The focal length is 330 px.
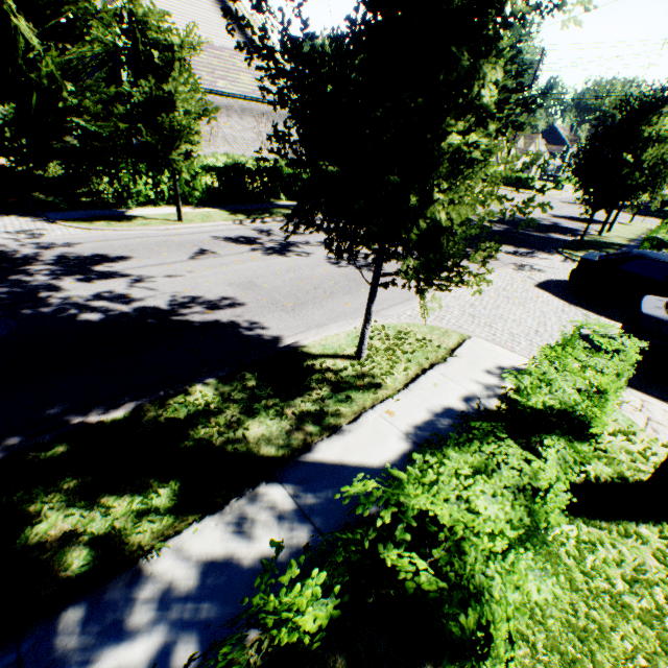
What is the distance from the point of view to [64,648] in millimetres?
2453

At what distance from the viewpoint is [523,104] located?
3748 millimetres

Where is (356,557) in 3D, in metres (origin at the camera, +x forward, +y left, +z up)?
(2.29, -0.15, -1.54)

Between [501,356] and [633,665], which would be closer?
[633,665]

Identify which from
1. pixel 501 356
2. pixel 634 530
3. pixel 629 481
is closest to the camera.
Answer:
pixel 634 530

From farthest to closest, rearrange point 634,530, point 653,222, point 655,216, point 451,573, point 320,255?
point 655,216 > point 653,222 > point 320,255 > point 634,530 > point 451,573

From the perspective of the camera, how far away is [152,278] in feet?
27.6

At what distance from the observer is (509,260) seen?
1338 cm

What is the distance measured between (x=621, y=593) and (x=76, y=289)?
10.1m

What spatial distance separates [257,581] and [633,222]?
121 feet

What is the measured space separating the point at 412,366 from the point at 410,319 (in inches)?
81.1

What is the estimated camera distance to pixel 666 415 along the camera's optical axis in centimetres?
576

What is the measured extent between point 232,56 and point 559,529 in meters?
25.1

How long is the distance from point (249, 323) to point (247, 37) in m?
27.3

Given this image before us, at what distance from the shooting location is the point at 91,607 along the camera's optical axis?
2.67 m

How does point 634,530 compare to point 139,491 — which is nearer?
point 139,491

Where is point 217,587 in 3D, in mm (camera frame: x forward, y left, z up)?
(2877, 1002, -2180)

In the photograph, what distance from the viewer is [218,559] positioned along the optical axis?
3.06 m

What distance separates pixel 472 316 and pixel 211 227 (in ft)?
33.9

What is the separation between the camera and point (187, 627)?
2.62 m

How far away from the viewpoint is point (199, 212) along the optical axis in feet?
47.9

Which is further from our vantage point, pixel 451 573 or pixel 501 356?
pixel 501 356

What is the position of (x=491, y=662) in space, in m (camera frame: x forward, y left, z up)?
(2.12, -1.00, -2.08)
